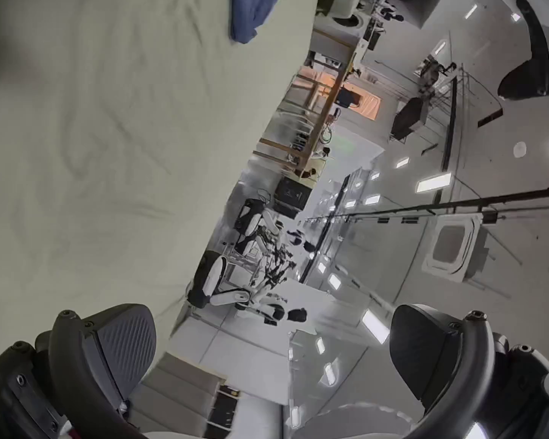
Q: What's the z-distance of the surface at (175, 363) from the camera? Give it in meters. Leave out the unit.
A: 0.91
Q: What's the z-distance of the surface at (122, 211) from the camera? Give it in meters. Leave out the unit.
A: 0.34
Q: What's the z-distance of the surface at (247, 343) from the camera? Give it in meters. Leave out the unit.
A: 2.97
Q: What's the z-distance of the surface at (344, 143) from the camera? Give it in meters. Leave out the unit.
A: 7.24
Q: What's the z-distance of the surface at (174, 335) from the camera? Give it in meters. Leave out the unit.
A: 2.44
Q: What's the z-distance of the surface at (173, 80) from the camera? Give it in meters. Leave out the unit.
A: 0.30
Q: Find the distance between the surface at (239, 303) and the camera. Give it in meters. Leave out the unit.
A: 2.49
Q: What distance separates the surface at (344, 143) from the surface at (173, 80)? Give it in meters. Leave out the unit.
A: 7.88
